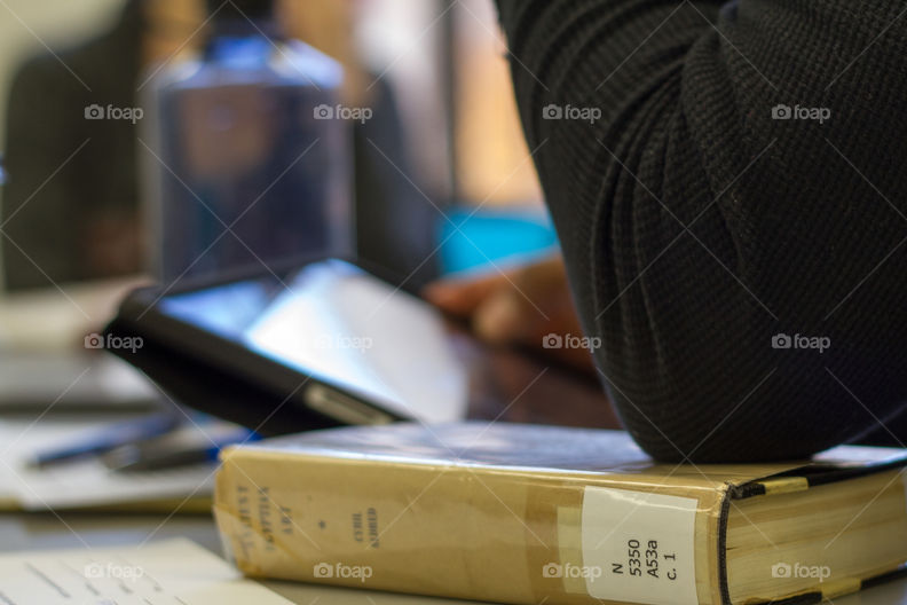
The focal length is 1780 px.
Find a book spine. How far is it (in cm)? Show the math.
Position in the image: (475, 533)
Opposite edges: (214, 505), (723, 560)
Apparent span = sqrt((723 - 214)^2 + (560 - 505)^2) = 512 px
Actual span ≈ 21.2 cm
Distance from the camera = focal length * actual span / apparent span = 1780 * 21.2 / 512 = 73.7 cm
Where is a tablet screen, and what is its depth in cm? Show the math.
Position in the image: (339, 336)
Opposite edges: (170, 295), (465, 377)
Apparent span = sqrt((465 - 170)^2 + (377 - 295)^2) = 306 px
Actual span ≈ 17.6 cm
Distance from the camera = focal length * actual span / apparent span = 1780 * 17.6 / 306 = 102.4 cm
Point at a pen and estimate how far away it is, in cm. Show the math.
Position in the image: (108, 439)
Opposite edges: (26, 464), (180, 416)
Apparent span = sqrt((180 - 26)^2 + (464 - 416)^2) = 161 px
Actual span ≈ 10.5 cm
Distance from the camera = focal length * actual span / apparent span = 1780 * 10.5 / 161 = 116.1 cm
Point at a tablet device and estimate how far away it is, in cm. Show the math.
Position in the image: (297, 350)
Opposite edges: (108, 332), (465, 370)
Apparent span = sqrt((465 - 108)^2 + (370 - 332)^2) = 359 px
Actual span ≈ 19.4 cm
Distance from the camera = focal length * actual span / apparent span = 1780 * 19.4 / 359 = 96.2 cm
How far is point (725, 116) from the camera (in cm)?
70.3
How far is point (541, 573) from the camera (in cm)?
72.5
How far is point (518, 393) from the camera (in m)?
1.038
